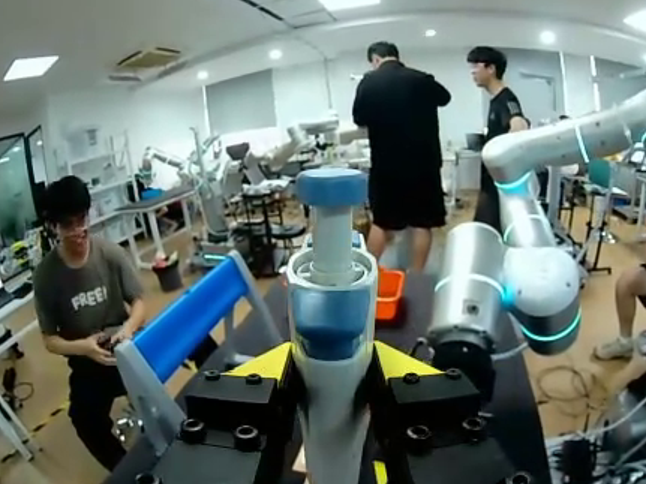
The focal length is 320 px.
From this vantage point, how far off is the spot at pixel (119, 239), in m? Answer in JSON.
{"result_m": 4.15}
How far is it from the spot at pixel (93, 319) over to the spot at pixel (92, 66), in m? Answer in JSON.
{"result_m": 3.75}
depth of the spot at pixel (93, 319)
Report lengths in m. Answer in JSON.
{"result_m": 0.86}
What's the distance from my viewpoint to the spot at pixel (423, 20), in m? Answer in JSON.
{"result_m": 3.04}
The spot at pixel (111, 32) and the spot at pixel (119, 239): distance, in m? Answer in JSON.
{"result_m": 3.04}
What's the camera's distance to the spot at pixel (501, 420), in m? Answer in JSON.
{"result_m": 0.42}
Let me know the depth of the spot at pixel (111, 32). Report lengths in m. Answer in JSON.
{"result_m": 2.09}
How far is the spot at pixel (415, 119) from me, looking through this camera, in m? Answer in JSON.
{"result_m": 1.51}
